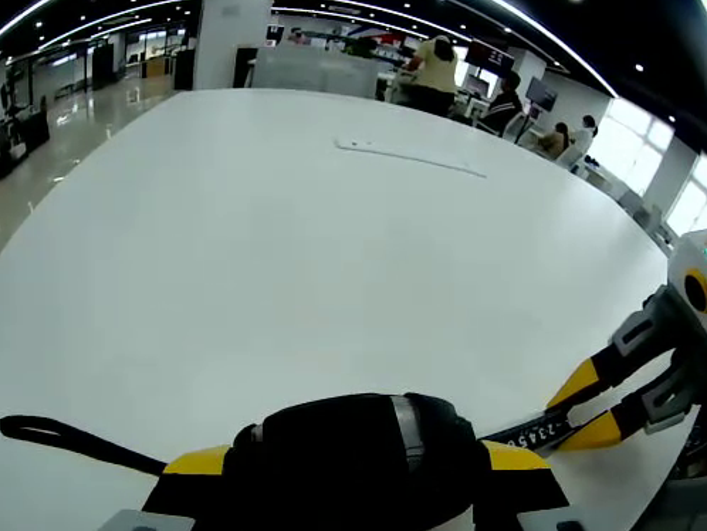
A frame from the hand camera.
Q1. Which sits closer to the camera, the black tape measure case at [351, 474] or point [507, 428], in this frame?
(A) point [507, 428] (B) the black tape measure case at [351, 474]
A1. B

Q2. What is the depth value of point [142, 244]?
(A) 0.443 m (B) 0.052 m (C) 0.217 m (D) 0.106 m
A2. C

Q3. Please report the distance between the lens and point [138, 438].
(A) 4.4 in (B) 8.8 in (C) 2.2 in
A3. A

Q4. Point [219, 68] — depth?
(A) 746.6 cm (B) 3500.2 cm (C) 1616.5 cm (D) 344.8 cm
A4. D

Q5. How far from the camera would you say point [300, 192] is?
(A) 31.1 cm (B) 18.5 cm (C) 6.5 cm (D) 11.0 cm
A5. A

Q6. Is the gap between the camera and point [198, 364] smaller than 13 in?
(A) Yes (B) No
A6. A

